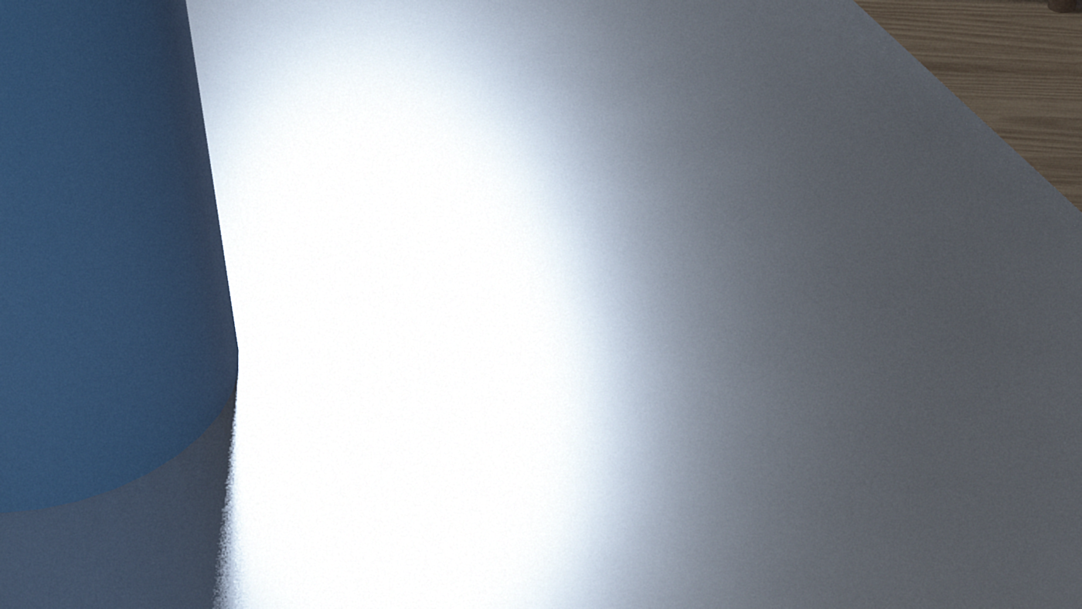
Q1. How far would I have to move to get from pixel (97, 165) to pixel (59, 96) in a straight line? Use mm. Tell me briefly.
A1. Roughly 15 millimetres in a straight line.

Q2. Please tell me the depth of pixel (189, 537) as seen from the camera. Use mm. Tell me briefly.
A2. It's 315 millimetres away.

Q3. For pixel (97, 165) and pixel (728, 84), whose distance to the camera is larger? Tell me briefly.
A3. Pixel (728, 84) is more distant.

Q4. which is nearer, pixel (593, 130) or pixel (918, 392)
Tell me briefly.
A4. The nearer one is pixel (918, 392).

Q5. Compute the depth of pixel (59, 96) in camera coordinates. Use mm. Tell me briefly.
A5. 281 millimetres, roughly.

